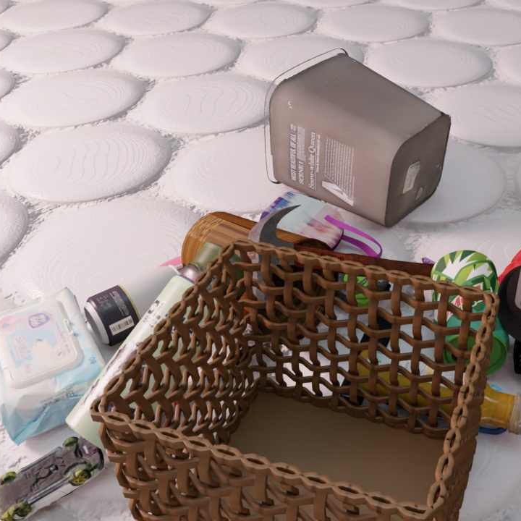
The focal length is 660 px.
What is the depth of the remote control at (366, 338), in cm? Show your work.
Edges: (383, 317), (346, 399)
Actual span parallel to the image plane ~ 10.5 cm
Span in the image = sqrt((383 - 346)**2 + (399 - 317)**2) = 90 px
Depth = focal length * actual span / span in the image = 660 * 10.5 / 90 = 77.0 cm
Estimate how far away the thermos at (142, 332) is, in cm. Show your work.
Edges: (207, 242), (89, 442)
Actual span parallel to the image plane ~ 24.1 cm
Span in the image = sqrt((207 - 89)**2 + (442 - 242)**2) = 232 px
Depth = focal length * actual span / span in the image = 660 * 24.1 / 232 = 68.6 cm
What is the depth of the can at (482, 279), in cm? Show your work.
Edges: (443, 255), (504, 361)
Actual span parallel to the image plane ~ 14.5 cm
Span in the image = sqrt((504 - 443)**2 + (361 - 255)**2) = 122 px
Depth = focal length * actual span / span in the image = 660 * 14.5 / 122 = 78.4 cm
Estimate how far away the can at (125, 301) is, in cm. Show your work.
Edges: (85, 316), (178, 272)
Actual span parallel to the image plane ~ 12.8 cm
Span in the image = sqrt((178 - 85)**2 + (316 - 272)**2) = 103 px
Depth = focal length * actual span / span in the image = 660 * 12.8 / 103 = 82.0 cm
